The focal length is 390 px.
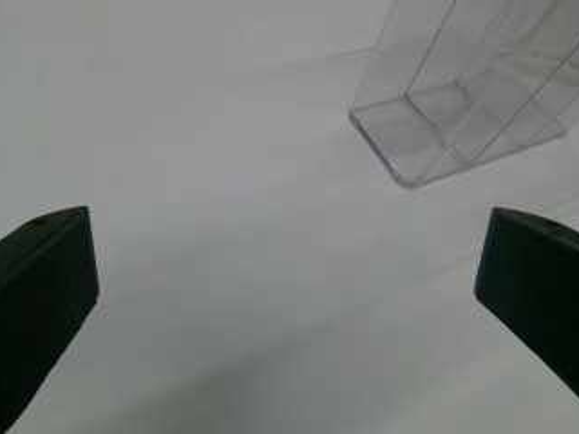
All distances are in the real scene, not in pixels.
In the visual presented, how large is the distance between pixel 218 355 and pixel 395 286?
8.1 cm

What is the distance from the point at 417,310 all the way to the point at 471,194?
0.250 ft

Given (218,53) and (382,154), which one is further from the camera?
(218,53)

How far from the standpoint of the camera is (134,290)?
5.97 inches

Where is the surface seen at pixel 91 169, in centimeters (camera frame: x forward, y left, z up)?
(17.8, 9.3, 2.3)

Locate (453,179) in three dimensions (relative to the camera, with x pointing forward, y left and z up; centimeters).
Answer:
(21.3, -8.6, 2.0)

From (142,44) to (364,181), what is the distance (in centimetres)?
15.6

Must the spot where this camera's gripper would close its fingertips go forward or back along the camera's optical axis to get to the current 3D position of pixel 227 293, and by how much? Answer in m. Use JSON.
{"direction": "forward", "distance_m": 0.044}

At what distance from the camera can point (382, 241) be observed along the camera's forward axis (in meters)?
0.185

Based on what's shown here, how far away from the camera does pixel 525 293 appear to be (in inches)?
3.37

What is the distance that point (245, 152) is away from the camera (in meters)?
0.199

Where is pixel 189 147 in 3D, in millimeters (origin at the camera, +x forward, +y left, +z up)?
(195, 51, 35)

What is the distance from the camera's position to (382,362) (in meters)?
0.155

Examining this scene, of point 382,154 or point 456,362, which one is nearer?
point 456,362

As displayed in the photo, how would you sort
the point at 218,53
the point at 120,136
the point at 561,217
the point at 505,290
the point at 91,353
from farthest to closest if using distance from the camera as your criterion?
the point at 218,53, the point at 561,217, the point at 120,136, the point at 91,353, the point at 505,290

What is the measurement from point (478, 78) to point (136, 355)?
0.162 metres

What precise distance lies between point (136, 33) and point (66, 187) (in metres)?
0.119

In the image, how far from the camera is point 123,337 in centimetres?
14.2

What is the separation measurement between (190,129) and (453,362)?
0.528ft

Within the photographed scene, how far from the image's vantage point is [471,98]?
15.7cm

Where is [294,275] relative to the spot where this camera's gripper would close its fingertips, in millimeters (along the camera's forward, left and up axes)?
(54, -1, -17)

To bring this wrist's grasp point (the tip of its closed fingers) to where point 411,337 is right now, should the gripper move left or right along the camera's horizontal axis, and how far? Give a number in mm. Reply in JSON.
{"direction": "right", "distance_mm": 48}

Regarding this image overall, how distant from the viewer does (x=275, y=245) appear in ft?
0.570

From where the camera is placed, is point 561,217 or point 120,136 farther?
point 561,217

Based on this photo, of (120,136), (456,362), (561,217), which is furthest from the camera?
(561,217)

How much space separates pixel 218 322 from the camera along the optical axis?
0.151 meters

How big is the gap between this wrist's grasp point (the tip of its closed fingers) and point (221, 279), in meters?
0.058
